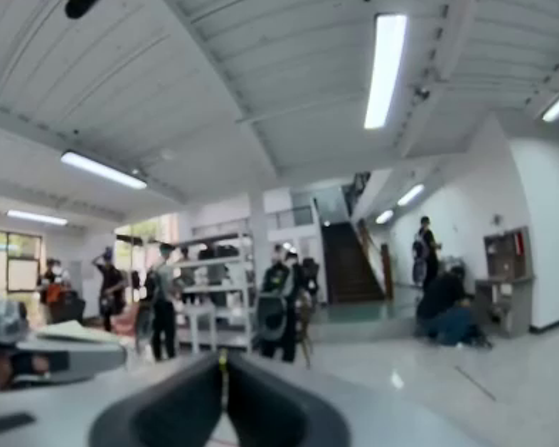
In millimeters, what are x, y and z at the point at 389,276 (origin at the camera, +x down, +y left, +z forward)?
(1155, -2558, 4800)

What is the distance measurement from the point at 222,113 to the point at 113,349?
2516mm

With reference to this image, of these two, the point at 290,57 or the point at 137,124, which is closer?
the point at 290,57

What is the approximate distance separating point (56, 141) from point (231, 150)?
226.5cm

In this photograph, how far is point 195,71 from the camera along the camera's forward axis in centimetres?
162.2

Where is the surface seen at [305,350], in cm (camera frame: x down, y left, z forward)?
(147.5, -36.0, 230.1)

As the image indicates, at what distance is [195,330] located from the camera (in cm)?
232.0

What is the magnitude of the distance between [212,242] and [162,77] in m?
2.68

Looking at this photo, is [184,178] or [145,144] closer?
[145,144]

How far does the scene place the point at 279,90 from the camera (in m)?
2.06

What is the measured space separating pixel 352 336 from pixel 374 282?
7.874 ft

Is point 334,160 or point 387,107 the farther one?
point 334,160

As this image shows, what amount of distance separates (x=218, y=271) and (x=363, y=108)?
3331 millimetres

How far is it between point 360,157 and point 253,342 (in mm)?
3341

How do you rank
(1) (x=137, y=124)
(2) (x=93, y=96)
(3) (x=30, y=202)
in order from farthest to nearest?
(3) (x=30, y=202) > (1) (x=137, y=124) > (2) (x=93, y=96)

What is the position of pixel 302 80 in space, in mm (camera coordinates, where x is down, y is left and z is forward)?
(-1395, -274, 1984)

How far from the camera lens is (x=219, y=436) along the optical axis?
1047mm

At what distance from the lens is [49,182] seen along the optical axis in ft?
7.39

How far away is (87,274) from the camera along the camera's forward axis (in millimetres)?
4315

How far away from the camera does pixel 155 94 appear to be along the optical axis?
5.587 ft

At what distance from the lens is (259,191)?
3.79 meters

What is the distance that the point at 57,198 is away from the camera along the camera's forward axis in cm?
276.8

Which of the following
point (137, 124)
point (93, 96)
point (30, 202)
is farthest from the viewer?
point (30, 202)
